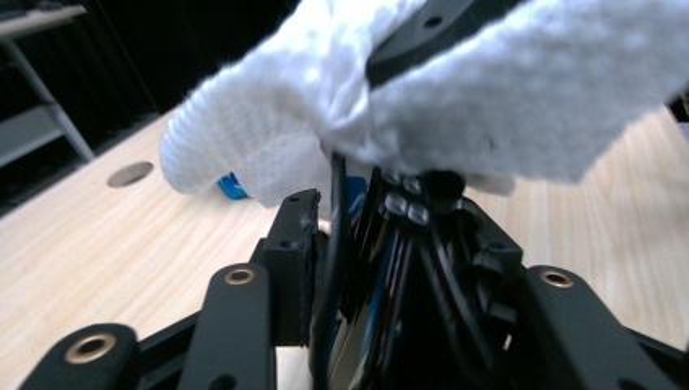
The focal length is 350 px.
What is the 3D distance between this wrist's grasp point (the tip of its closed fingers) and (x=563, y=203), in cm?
20.8

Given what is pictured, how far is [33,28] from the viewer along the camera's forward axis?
1.30 metres

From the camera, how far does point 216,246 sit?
275mm

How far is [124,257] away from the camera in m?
0.28

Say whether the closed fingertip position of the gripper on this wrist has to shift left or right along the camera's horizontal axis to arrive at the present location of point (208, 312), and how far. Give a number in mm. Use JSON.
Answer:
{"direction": "left", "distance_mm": 32}

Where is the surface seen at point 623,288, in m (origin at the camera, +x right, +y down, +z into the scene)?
(0.158, 0.053, 0.199)

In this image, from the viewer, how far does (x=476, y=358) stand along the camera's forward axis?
0.07 meters

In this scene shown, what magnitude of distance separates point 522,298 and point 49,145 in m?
2.16

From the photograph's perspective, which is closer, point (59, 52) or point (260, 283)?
point (260, 283)

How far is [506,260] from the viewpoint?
0.228ft

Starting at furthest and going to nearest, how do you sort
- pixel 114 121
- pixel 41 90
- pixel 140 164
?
pixel 114 121 → pixel 41 90 → pixel 140 164

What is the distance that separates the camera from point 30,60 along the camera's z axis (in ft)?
4.72

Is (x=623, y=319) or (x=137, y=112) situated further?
(x=137, y=112)

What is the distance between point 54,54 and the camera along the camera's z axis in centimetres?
155.6

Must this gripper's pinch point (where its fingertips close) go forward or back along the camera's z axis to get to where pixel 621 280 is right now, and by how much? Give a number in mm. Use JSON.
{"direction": "forward", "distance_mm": 90}

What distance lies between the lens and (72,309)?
9.67 inches

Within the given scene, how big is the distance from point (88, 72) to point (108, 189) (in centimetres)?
175.0

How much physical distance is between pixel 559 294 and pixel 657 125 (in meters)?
0.36

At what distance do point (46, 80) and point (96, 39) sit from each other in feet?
0.98

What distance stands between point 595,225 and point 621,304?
0.06 metres

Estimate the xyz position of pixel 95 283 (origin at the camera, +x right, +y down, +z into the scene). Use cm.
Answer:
(-18.7, 6.6, 26.2)

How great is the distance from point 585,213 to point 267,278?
0.26 meters

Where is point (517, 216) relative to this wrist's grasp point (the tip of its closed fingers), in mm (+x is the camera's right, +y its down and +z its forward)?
(115, 8, 141)

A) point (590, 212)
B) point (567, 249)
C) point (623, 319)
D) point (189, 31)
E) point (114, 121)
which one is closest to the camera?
point (623, 319)

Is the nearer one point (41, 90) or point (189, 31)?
point (189, 31)

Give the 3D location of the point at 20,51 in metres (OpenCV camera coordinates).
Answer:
(-1.292, -0.575, 1.399)

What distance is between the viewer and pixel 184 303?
23.6cm
